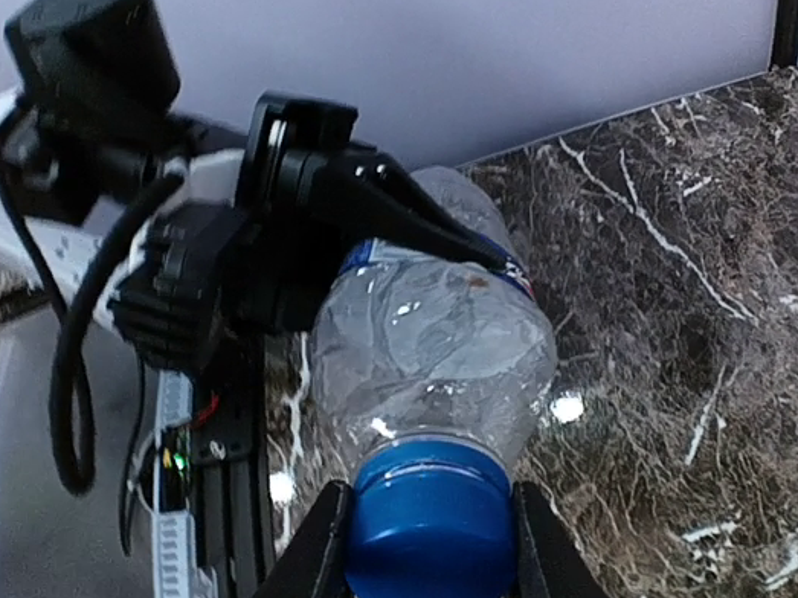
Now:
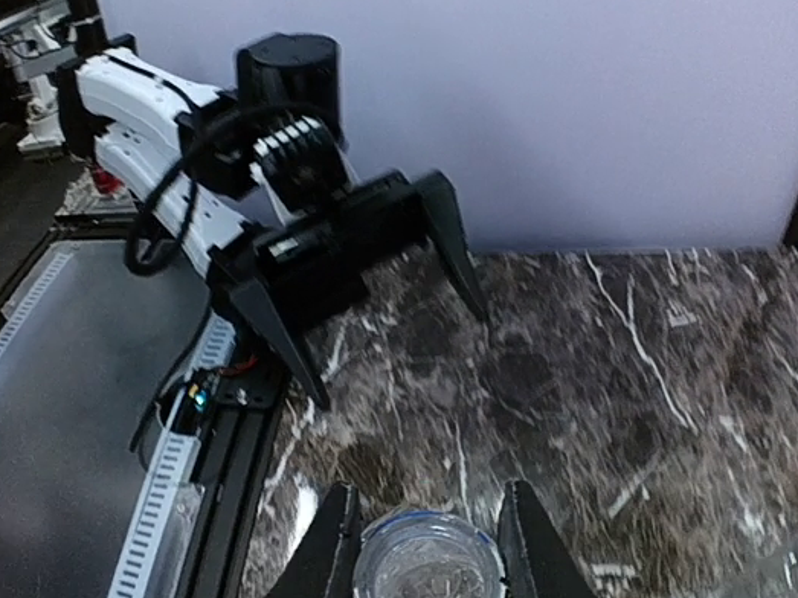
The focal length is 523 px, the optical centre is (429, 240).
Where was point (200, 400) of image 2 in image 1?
[180, 465]
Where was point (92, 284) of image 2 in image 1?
[40, 365]
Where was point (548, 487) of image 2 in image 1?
[602, 451]
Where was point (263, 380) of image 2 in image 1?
[234, 421]
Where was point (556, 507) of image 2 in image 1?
[617, 474]
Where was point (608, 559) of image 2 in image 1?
[699, 519]
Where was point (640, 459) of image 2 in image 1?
[703, 381]
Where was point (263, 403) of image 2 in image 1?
[242, 449]
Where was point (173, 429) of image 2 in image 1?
[161, 510]
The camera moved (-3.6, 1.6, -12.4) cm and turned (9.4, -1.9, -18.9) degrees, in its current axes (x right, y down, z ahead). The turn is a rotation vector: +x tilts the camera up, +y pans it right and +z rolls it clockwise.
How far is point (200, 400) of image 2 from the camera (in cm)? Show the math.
In image 1: (180, 465)
Lens distortion: too large to triangulate
Depth by eye ≈ 51.5 cm
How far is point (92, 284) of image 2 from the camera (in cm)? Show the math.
In image 1: (40, 365)
Lens distortion: too large to triangulate
Depth by eye ≈ 67.6 cm
